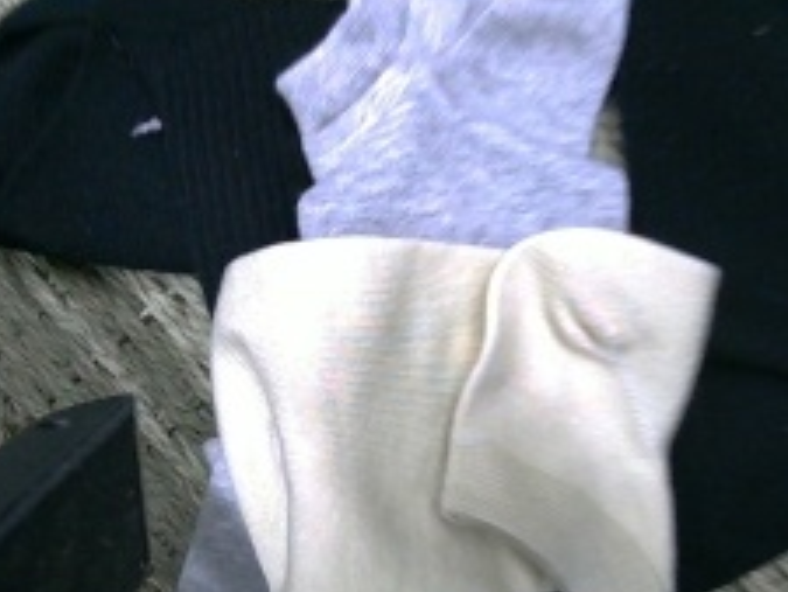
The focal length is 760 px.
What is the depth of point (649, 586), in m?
0.17
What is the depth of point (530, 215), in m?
0.17
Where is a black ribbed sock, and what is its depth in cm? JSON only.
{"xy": [106, 127], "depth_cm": 18.4}
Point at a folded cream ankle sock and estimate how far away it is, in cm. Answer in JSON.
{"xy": [443, 436], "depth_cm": 15.3}
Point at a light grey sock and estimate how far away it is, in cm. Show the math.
Location: (467, 110)
Endpoints: (288, 105), (604, 105)
Apparent size = 604 - 288 = 316 px
Real size ≈ 7.3 cm
Depth = focal length * real size / apparent size = 760 * 7.3 / 316 = 17.6 cm
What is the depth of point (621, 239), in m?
0.15
